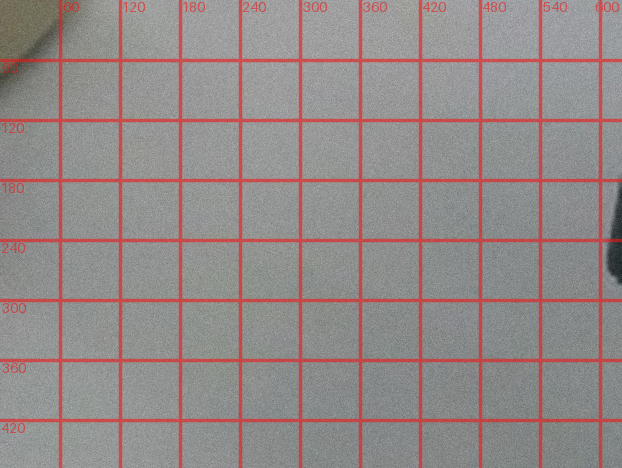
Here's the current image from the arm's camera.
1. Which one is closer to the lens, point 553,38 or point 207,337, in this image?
point 207,337
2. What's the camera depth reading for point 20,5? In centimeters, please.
22.1 centimetres
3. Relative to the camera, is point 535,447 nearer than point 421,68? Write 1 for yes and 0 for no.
1
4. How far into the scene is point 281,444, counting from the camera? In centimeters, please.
18.1 centimetres
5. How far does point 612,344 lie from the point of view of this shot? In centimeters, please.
19.3 centimetres
